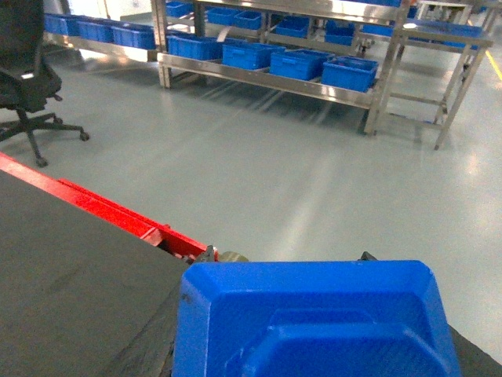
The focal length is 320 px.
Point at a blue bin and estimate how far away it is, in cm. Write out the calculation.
Pixel: (347, 72)
Edge pixels: (324, 68), (374, 77)
Size in the image = sqrt((374 - 324)^2 + (77 - 68)^2) = 51 px
Physical size ≈ 37.3 cm
Depth = focal length * physical size / size in the image = 320 * 37.3 / 51 = 234.0 cm
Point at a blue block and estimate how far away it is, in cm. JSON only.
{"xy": [246, 55], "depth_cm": 257.2}
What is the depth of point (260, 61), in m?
2.623
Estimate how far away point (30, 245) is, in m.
0.431
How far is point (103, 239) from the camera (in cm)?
44.7
